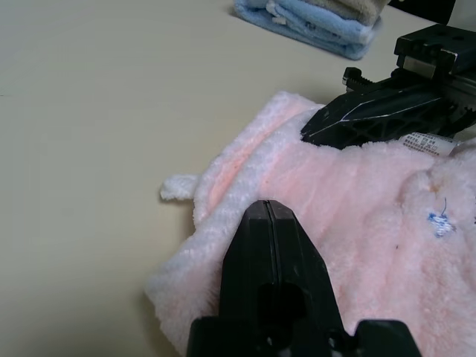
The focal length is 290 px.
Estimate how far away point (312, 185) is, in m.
0.13
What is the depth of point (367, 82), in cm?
21.9
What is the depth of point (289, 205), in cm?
12.0
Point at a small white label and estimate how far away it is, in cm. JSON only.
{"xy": [422, 140], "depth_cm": 16.8}
